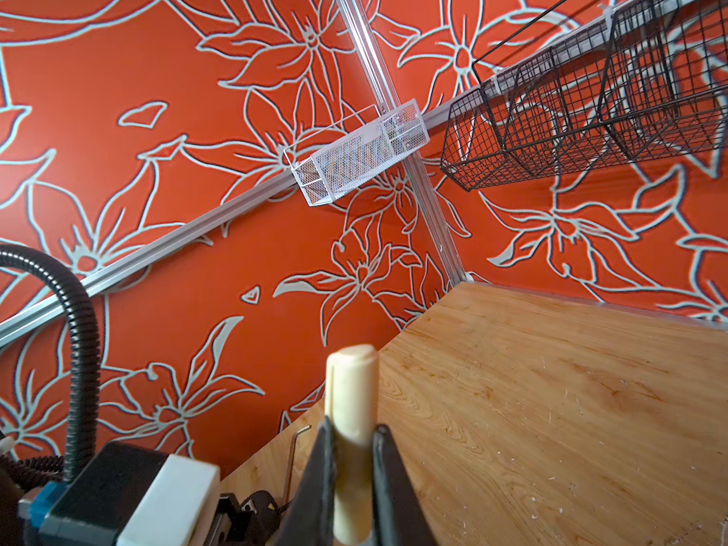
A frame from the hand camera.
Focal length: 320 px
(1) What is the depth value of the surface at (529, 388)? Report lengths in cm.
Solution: 49.1cm
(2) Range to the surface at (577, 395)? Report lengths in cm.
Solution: 44.8cm
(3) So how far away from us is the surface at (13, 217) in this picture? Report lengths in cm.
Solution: 49.1cm
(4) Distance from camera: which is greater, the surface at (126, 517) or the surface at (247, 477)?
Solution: the surface at (247, 477)
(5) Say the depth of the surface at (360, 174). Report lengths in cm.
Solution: 59.2cm
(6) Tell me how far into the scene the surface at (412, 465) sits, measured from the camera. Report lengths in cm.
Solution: 47.3cm
